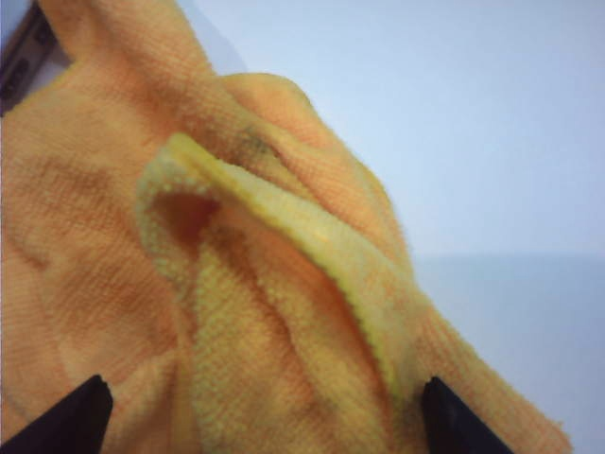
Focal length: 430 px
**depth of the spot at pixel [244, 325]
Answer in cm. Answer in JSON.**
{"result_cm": 11.2}

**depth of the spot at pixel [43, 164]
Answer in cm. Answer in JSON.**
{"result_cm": 13.3}

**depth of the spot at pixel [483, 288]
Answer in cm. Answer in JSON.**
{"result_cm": 13.7}

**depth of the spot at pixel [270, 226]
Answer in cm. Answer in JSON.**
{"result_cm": 10.9}

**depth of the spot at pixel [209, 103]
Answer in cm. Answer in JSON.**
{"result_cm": 12.7}

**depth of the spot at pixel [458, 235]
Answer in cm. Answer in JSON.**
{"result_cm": 14.0}

